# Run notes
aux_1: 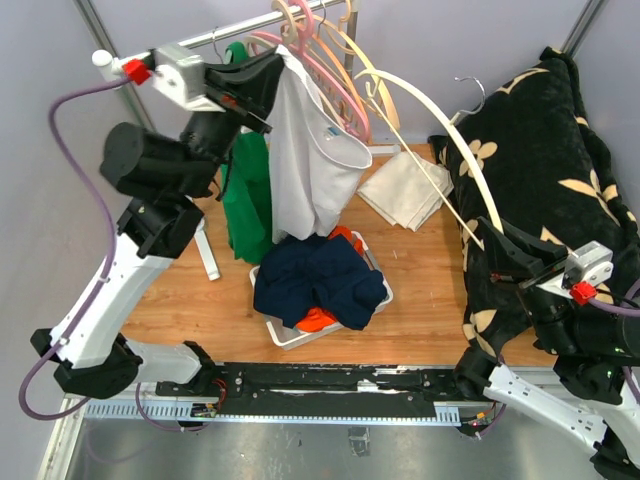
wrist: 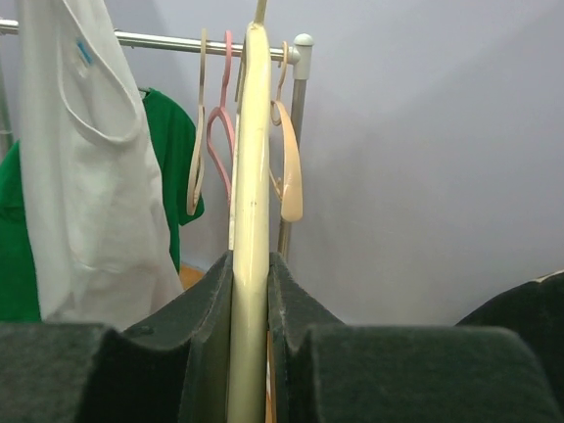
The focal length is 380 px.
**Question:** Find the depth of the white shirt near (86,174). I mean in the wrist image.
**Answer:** 13.8 in.

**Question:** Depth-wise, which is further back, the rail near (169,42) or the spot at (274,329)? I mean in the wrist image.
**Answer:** The rail near (169,42).

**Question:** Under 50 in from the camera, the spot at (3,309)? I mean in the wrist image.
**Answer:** Yep.

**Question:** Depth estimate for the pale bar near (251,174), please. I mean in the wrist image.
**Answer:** 5.3 in.

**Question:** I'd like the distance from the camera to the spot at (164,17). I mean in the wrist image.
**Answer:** 34.2 in.

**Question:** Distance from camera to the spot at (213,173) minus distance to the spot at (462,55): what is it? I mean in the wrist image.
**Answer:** 11.0 in.

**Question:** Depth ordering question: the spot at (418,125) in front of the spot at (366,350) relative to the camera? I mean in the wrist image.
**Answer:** Nope.

